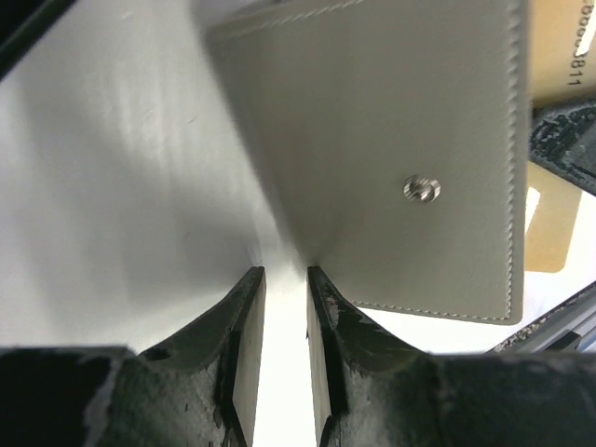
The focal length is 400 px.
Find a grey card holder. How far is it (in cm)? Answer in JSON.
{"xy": [373, 84], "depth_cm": 9.7}
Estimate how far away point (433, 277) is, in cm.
12.5
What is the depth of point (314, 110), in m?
0.111
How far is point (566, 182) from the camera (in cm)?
10.4
